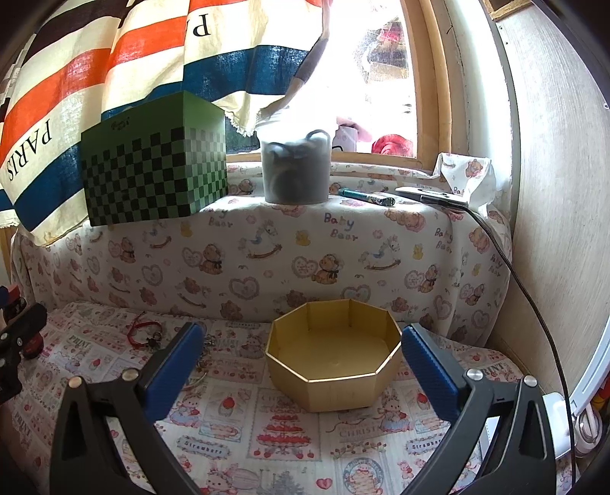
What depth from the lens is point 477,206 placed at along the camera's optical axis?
247mm

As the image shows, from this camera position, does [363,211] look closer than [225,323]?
Yes

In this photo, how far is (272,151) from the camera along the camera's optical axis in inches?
9.03

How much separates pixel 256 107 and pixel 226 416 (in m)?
0.32

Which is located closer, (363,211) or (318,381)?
(318,381)

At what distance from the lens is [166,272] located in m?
0.26

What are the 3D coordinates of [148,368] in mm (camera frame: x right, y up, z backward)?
(-56, -40, -64)

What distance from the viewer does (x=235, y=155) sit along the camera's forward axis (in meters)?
0.36

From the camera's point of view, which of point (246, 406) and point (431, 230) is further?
point (431, 230)

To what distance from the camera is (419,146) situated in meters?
0.35

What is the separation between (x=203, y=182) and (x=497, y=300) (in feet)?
1.39

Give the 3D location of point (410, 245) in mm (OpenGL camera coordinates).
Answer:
(119, 13, -240)

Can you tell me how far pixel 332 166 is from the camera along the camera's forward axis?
1.060 ft

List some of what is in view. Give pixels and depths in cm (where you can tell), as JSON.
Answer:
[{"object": "empty gold octagonal box", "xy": [334, 362], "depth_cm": 21.4}, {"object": "wall", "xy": [553, 190]}, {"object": "pen", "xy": [366, 196], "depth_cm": 26.2}, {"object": "grey tub", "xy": [296, 170], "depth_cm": 23.5}]

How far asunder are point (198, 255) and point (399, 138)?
1.518 feet

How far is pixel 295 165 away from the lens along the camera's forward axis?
23.3cm

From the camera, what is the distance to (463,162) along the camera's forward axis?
0.27 m

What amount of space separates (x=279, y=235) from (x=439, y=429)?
0.799 feet
